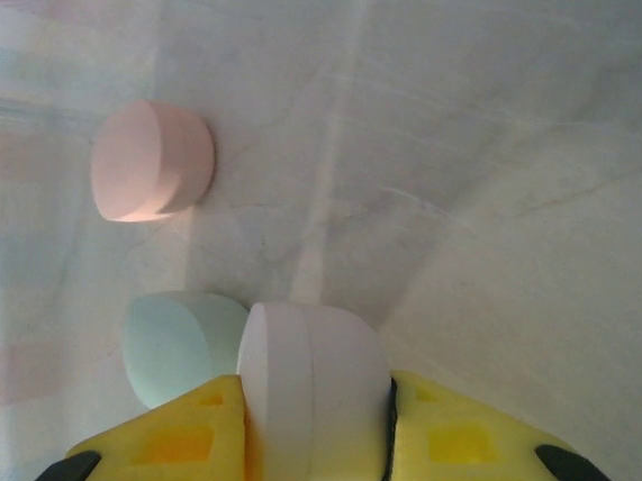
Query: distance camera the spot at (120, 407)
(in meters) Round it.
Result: 0.22 m
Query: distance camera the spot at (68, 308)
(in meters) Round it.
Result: 0.27 m
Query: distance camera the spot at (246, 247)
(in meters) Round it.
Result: 0.15 m
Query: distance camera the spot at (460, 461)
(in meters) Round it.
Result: 0.07 m
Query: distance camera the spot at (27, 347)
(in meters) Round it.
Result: 0.33 m
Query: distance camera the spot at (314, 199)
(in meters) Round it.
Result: 0.13 m
